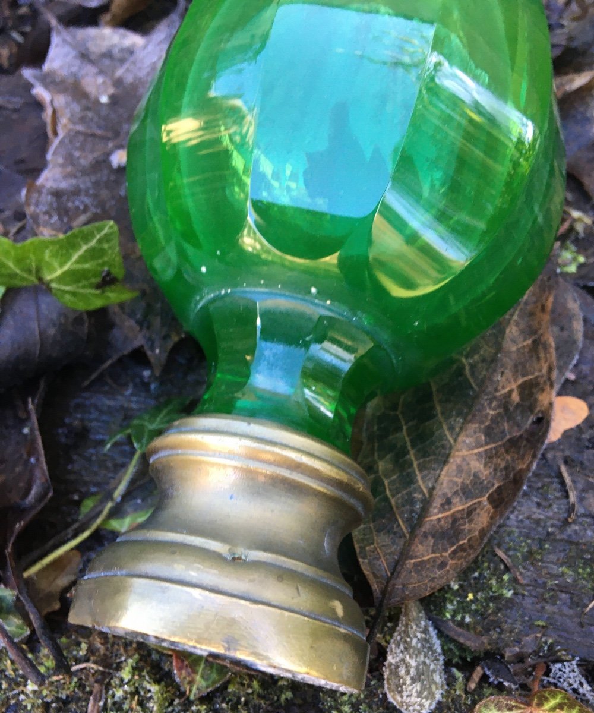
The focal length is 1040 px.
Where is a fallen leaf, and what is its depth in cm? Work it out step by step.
Position in the image: (88, 148)
Edge pixels: (85, 28), (156, 371)
Apparent size = √((156 − 85)² + (371 − 28)²) = 350 px
True size ≈ 10.0 cm
Depth = focal length × true size / apparent size = 1040 × 10.0 / 350 = 29.7 cm
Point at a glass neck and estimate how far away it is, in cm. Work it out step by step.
Position in the image: (289, 364)
Edge pixels: (199, 330), (375, 393)
Apparent size = √((375 − 199)² + (393 − 330)²) = 187 px
True size ≈ 4.3 cm
Depth = focal length × true size / apparent size = 1040 × 4.3 / 187 = 23.9 cm
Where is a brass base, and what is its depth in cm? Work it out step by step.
Position in the image: (241, 554)
Edge pixels: (128, 532), (340, 573)
Apparent size = √((340 − 128)² + (573 − 532)²) = 216 px
True size ≈ 4.5 cm
Depth = focal length × true size / apparent size = 1040 × 4.5 / 216 = 21.7 cm
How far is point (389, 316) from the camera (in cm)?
23.3
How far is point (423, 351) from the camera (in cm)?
24.6
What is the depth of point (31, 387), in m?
0.286
